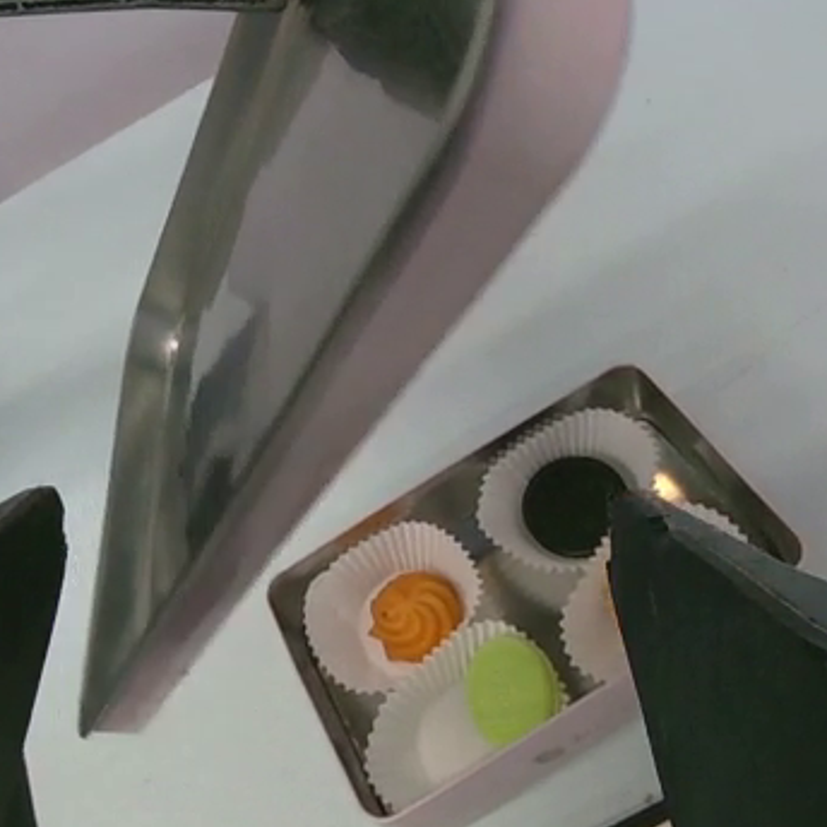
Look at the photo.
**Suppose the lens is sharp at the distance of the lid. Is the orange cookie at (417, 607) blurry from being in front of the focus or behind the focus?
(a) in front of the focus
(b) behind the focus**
b

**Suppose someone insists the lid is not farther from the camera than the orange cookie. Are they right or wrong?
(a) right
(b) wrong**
a

